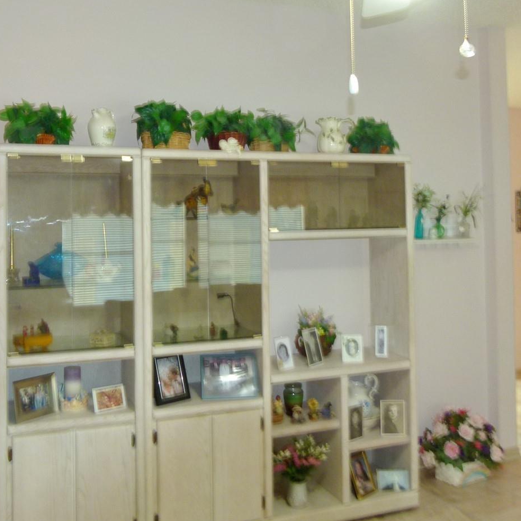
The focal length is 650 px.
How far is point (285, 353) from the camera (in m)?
3.291
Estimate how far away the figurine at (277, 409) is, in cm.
329.3
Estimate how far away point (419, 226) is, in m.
3.933
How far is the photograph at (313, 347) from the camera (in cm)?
339.0
